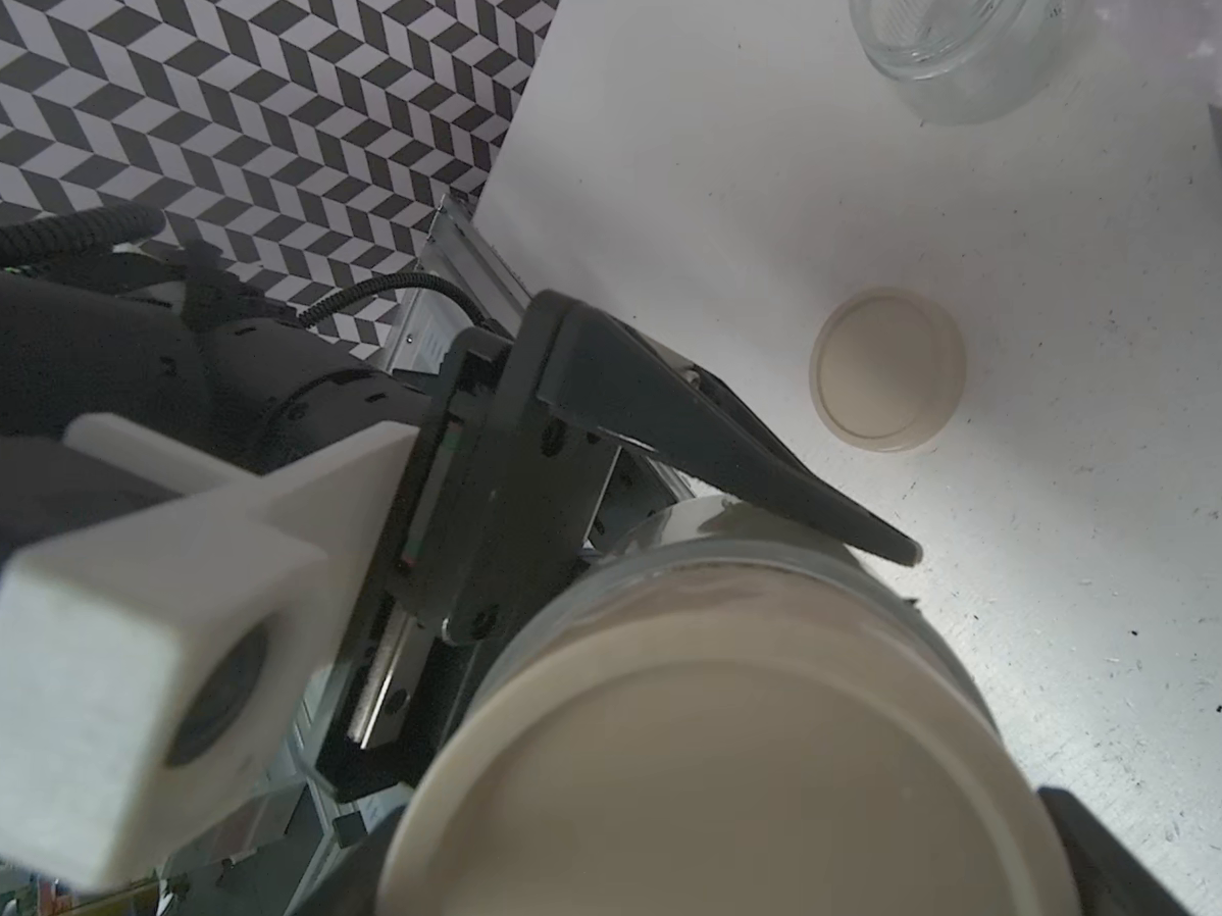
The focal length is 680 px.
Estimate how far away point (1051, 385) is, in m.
0.313
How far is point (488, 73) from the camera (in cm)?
60.4
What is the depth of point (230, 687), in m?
0.076
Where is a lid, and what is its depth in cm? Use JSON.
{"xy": [885, 375], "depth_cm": 35.6}
